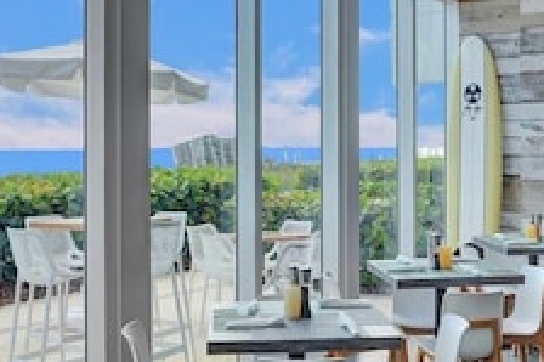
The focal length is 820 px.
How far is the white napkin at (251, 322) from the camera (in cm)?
371.1
